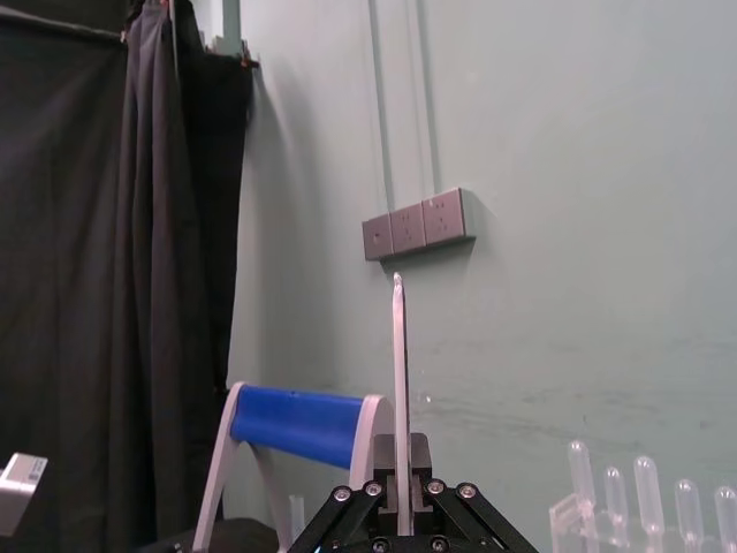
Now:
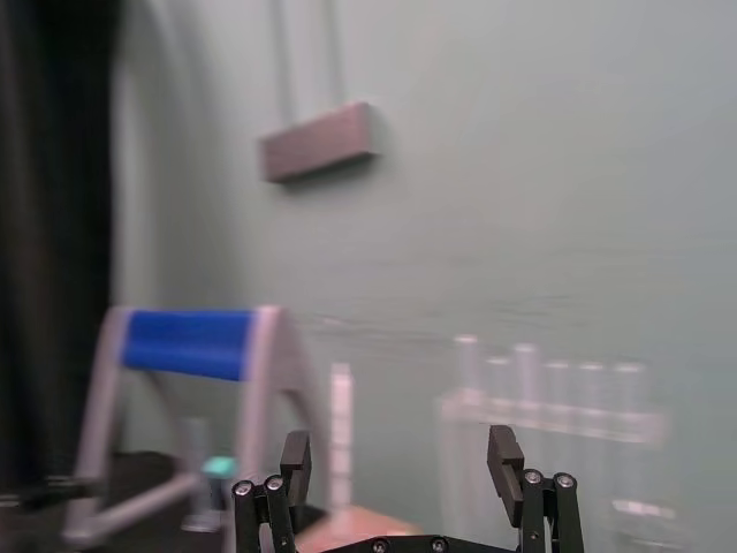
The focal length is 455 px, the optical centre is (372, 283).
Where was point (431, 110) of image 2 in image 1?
[529, 194]
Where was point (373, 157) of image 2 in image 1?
[471, 239]
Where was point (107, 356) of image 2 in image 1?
[223, 428]
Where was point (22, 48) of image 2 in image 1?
[172, 154]
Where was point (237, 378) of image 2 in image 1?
[347, 467]
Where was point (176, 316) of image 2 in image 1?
[287, 396]
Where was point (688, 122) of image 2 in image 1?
out of view
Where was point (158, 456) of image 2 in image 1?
[257, 525]
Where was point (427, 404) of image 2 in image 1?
[528, 496]
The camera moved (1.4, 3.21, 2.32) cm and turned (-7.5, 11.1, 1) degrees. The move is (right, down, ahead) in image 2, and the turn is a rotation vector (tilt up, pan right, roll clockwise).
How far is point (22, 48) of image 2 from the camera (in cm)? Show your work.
Match in image 1: (172, 154)
Lens distortion: small
With the camera's turn undone = (172, 154) rotated by (7.5, -11.1, -1) degrees = (38, 71)
Shift in y = 71 - 48 = 23 px
Pixels from centre = 71 - 283 = -212 px
Depth = (focal length * move down - pixels from centre * move ahead) / shift = (455 * 3.21 - (-212) * 2.32) / 23 = (1460.55 - (-491.84)) / 23 = 1952.39 / 23 = 84.9 cm
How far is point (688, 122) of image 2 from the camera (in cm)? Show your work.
Match in image 1: out of view, so can't triangulate
Depth by eye ~ 52.1 cm
